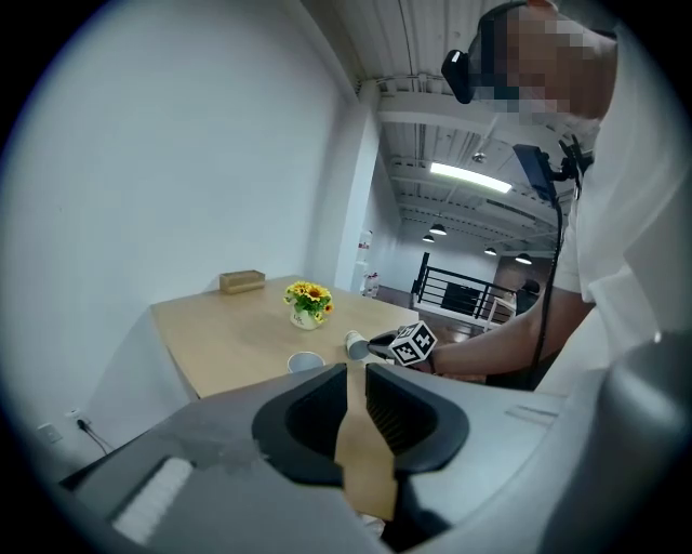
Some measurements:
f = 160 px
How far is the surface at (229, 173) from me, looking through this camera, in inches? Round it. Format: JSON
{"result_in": 25}
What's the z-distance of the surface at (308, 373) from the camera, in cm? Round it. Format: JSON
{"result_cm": 9}
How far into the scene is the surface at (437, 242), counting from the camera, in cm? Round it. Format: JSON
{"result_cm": 440}
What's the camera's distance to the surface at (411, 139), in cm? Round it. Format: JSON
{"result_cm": 199}
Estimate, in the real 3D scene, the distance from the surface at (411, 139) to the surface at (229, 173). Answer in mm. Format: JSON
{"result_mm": 2654}
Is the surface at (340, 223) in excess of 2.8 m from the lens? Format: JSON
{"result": false}
